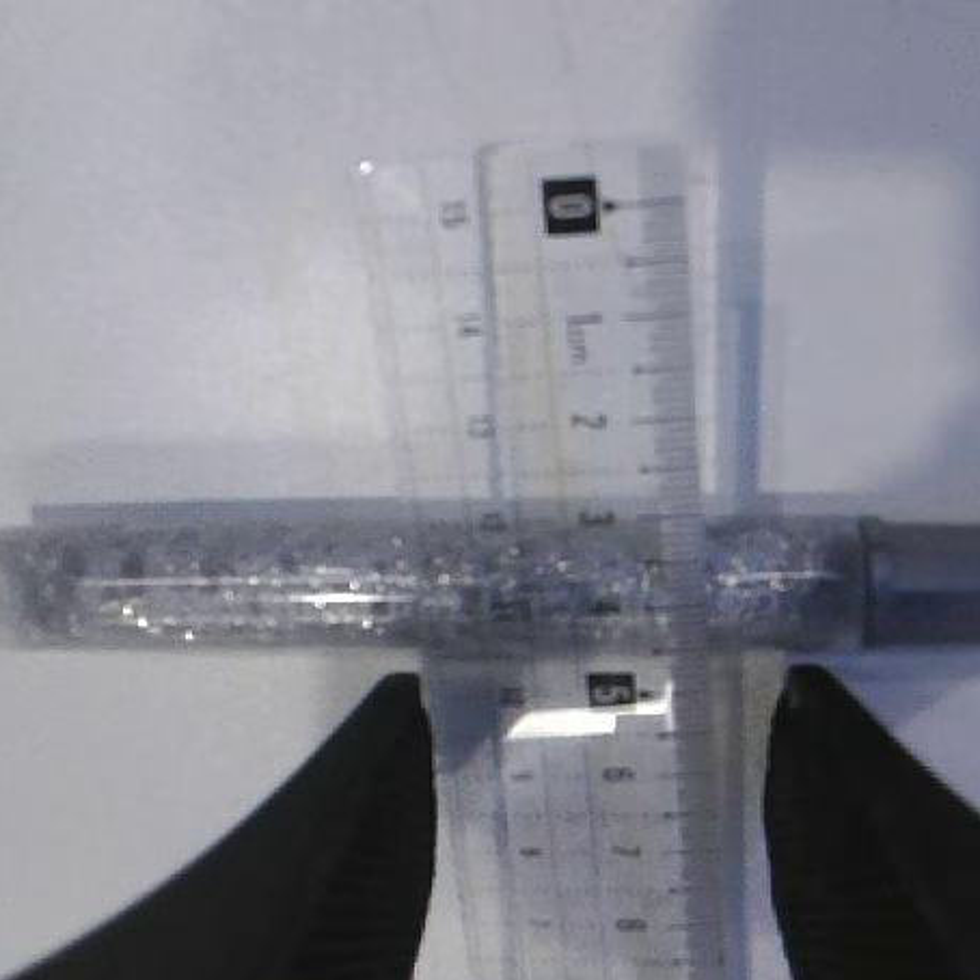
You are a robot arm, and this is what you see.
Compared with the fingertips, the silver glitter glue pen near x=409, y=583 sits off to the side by 2 centimetres left.
